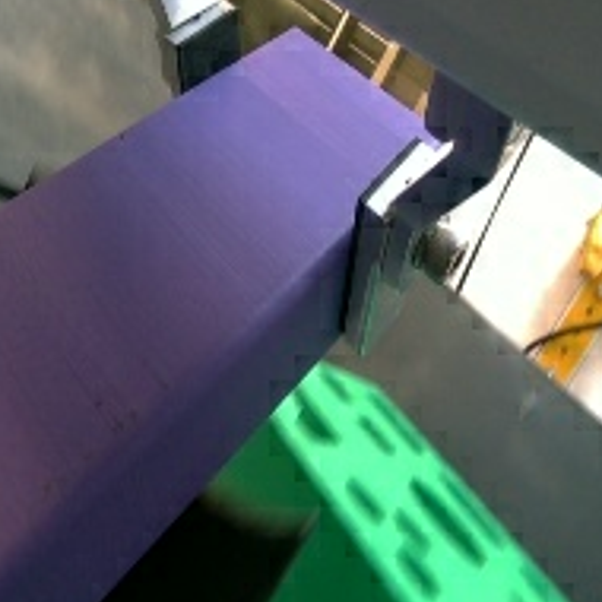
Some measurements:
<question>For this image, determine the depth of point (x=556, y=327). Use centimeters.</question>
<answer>Close to 55.5 centimeters.</answer>
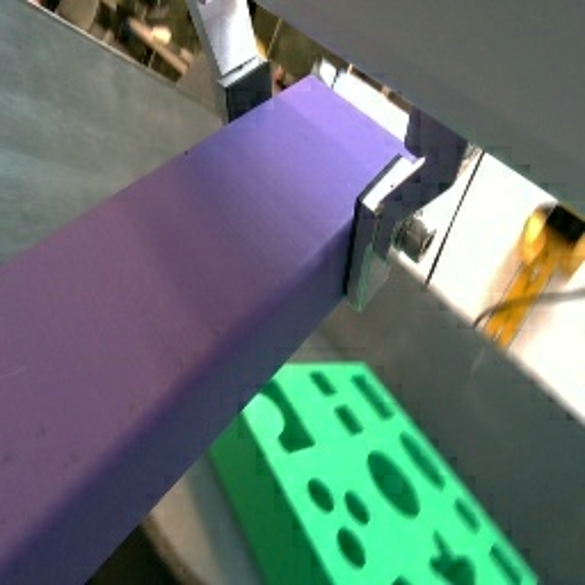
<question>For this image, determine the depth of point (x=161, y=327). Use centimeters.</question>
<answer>Close to 8.4 centimeters.</answer>
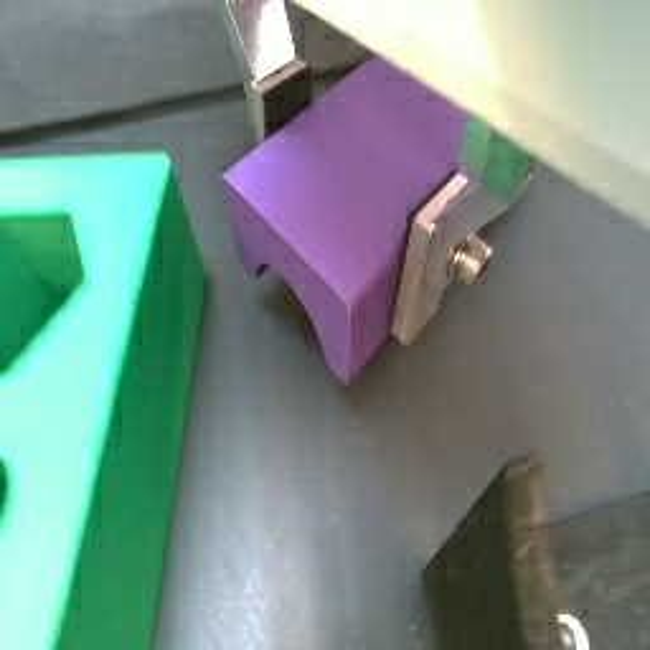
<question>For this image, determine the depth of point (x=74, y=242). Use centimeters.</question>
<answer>Close to 14.1 centimeters.</answer>
